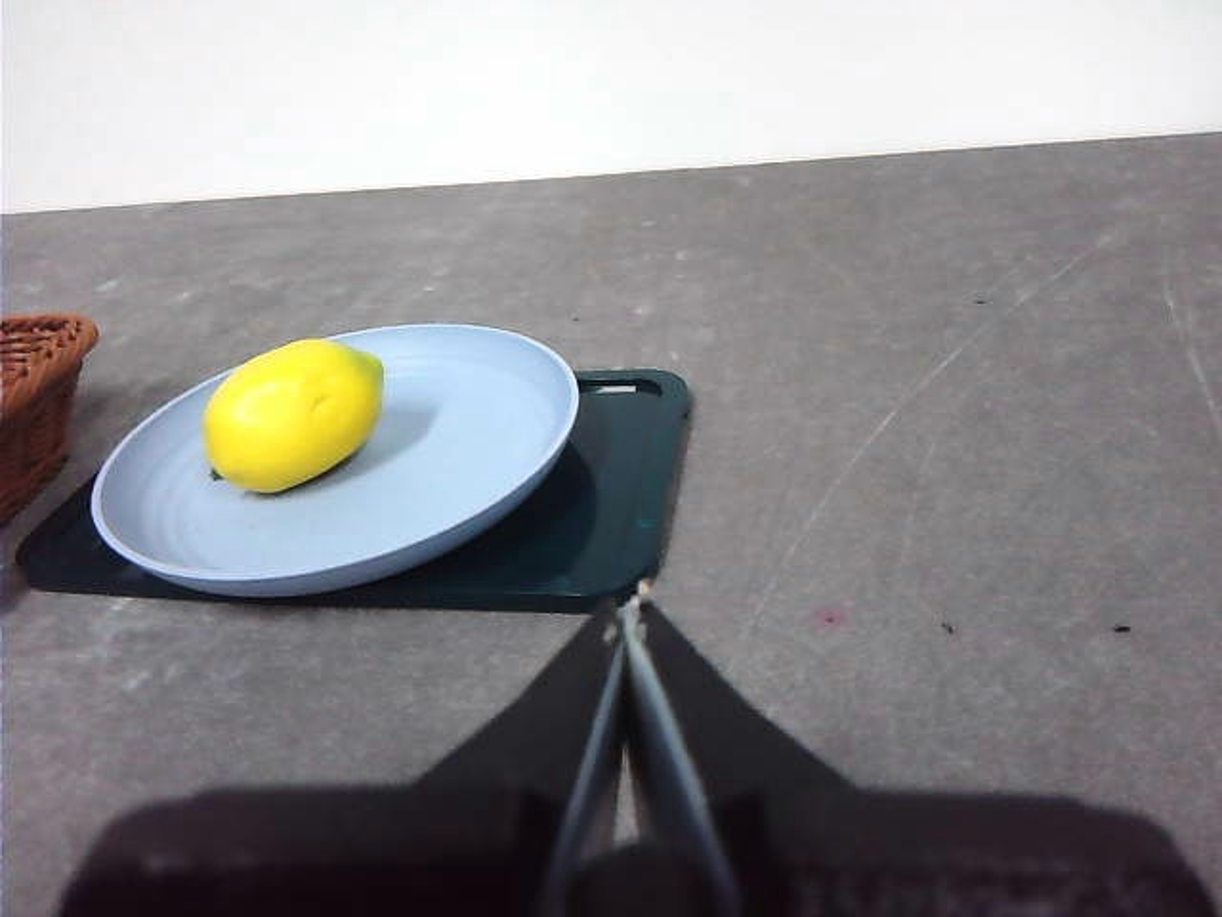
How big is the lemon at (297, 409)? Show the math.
Real size ≈ 7.8 cm
Edge pixels: (208, 454), (383, 367)
Size in pixels = √((383 - 208)² + (454 - 367)²) = 195 px
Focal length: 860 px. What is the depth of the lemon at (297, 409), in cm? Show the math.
Distance from the camera = focal length · real size / size in pixels = 860 · 7.8 / 195 = 34.4 cm
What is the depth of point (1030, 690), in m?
0.257
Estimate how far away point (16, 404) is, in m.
0.360
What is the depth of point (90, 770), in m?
0.271
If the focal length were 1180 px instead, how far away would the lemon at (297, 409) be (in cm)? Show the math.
Distance from the camera = focal length · real size / size in pixels = 1180 · 7.8 / 195 = 47.2 cm
